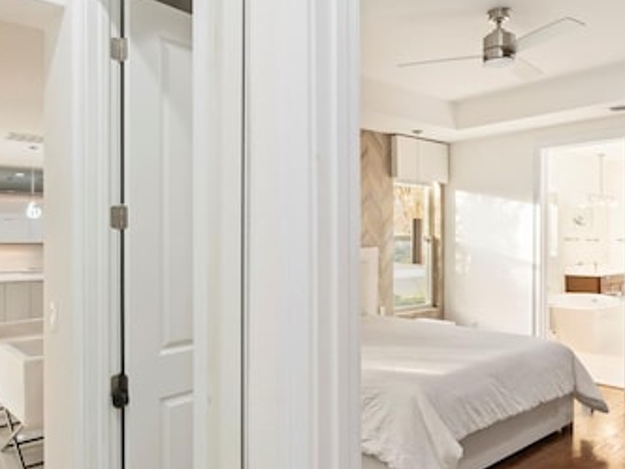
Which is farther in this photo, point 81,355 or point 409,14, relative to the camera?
point 409,14

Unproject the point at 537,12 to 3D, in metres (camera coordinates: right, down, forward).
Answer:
(1.36, -1.33, 3.45)

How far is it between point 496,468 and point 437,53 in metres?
2.91

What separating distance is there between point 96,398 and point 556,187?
6.22 metres

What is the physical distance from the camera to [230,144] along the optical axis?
1.15 m

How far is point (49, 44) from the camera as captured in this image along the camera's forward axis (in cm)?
215

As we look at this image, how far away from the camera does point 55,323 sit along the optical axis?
2.08 meters

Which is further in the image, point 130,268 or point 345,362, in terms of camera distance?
point 130,268

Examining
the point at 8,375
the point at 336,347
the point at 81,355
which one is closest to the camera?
the point at 336,347

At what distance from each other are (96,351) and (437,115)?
4336mm

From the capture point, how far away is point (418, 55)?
4.23 meters

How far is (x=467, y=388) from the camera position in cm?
295

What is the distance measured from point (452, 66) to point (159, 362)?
3.47m

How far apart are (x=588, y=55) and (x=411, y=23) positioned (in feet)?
5.06

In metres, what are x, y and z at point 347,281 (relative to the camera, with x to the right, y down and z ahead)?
(0.06, 0.09, 1.00)

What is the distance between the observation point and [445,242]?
252 inches

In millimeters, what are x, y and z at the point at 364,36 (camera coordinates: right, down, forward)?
(353, -1340, 3889)

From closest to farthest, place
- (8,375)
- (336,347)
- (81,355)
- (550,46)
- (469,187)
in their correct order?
(336,347)
(81,355)
(8,375)
(550,46)
(469,187)

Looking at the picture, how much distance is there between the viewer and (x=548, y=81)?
4.87 meters

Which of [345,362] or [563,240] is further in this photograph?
[563,240]

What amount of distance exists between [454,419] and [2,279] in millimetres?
6370

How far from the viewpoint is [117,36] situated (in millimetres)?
1938

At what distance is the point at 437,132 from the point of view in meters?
5.74
